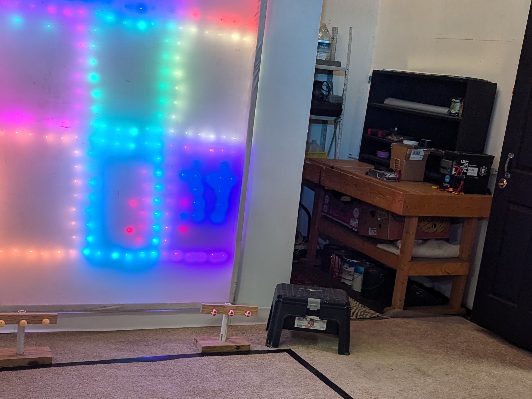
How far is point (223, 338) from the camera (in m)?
4.162
